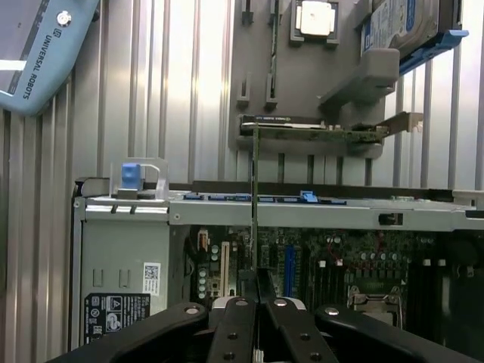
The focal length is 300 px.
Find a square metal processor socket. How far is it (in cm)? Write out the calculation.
Position in the image: (318, 14)
Opposite edges: (300, 17), (334, 19)
Size in pixels = √((334 − 300)² + (19 − 17)²) = 34 px
True size ≈ 4.4 cm
Distance = focal length × true size / size in pixels = 300 × 4.4 / 34 = 38.8 cm
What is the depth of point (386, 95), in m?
0.379
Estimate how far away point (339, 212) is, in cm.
23.0
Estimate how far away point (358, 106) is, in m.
0.395
